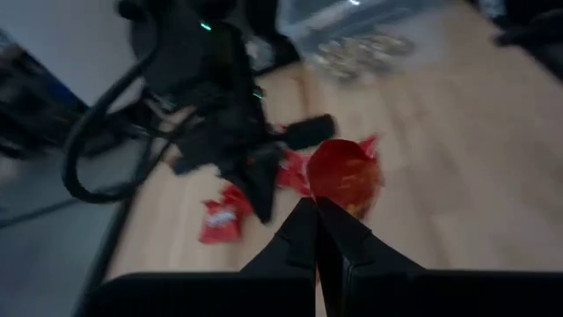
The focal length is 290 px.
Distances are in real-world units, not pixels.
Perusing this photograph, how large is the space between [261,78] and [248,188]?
1.421 ft

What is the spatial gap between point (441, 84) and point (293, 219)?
446mm

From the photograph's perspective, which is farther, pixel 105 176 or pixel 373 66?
pixel 105 176

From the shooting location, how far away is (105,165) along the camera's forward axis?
262.7 cm

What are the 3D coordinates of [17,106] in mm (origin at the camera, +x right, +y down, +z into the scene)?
(-2746, -566, 2909)

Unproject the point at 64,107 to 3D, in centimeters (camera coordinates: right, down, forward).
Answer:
(-191.2, -46.4, 246.3)

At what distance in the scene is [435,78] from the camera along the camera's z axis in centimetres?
44.7

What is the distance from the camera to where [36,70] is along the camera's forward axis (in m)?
2.829

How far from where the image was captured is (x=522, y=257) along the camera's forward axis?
0.876ft

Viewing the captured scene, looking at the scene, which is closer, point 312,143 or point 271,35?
point 312,143

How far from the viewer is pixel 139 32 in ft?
0.700

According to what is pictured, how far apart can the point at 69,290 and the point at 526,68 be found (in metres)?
2.402

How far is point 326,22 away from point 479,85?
239 mm

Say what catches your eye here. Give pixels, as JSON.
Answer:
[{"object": "wrapper", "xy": [341, 174]}]

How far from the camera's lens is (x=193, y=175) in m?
0.558

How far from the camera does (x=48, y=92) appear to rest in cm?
281.4

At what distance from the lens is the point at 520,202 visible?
295 mm

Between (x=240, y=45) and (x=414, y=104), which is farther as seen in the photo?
(x=414, y=104)
